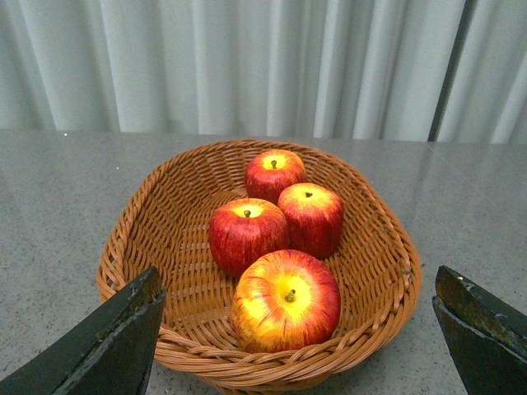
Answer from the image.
Question: Operator check: the apple basket at pixel [387, 239] left or right of TCP? Answer in a sentence.
Answer: To reach the apple basket at pixel [387, 239], the hand has to go right.

Question: In the approach direction, what's the distance between the fingertips and the apple basket at pixel [387, 239] (centimeters)? Answer in a sentence.
Answer: Moving straight along its axis, the tool tip reaches the level of the apple basket at pixel [387, 239] after 14.5 cm.

